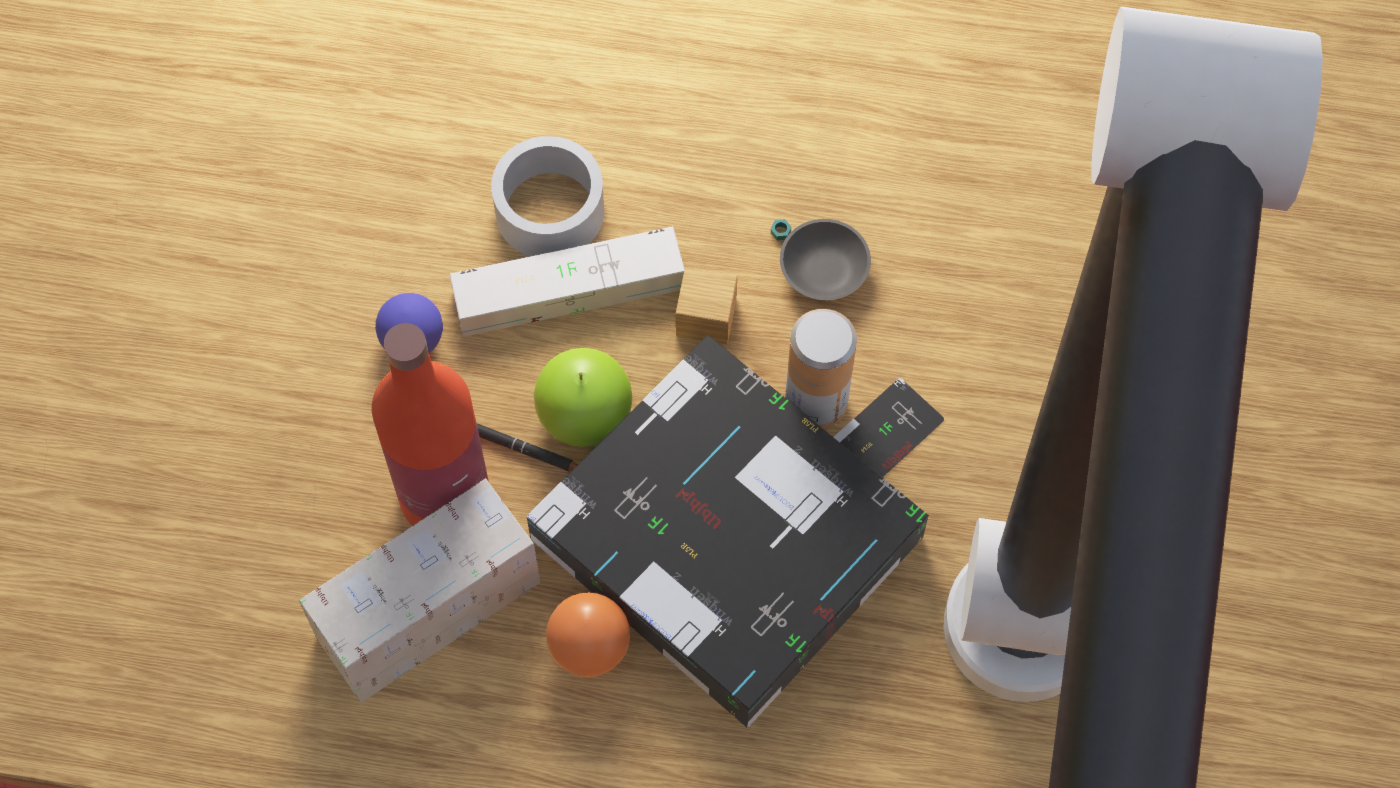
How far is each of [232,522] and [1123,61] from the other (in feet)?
3.257

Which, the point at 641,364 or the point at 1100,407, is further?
the point at 641,364

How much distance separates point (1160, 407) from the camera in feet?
3.983

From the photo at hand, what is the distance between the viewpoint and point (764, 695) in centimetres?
186.6

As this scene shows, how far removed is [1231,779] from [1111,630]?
74.5cm

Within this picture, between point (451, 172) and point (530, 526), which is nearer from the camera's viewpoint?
point (530, 526)

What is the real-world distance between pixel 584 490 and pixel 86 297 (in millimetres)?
482

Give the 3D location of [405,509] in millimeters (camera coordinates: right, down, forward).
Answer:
(-240, 94, 1942)

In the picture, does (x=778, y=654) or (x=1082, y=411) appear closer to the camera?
(x=1082, y=411)

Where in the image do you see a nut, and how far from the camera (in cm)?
(780, 224), 208.0 cm

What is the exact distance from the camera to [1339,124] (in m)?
2.127

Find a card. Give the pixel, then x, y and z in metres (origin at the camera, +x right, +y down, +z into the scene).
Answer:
(890, 427), at (0.160, 0.028, 2.007)

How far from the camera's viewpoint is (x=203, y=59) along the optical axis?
7.057 feet

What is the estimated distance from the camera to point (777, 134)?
2.121 m

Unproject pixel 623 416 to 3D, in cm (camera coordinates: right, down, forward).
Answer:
(-6.3, 1.9, 196.1)

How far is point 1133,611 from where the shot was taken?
3.922 ft

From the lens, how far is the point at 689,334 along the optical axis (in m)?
2.033

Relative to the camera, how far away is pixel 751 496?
1.925 metres

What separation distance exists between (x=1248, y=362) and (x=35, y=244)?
1.052 meters
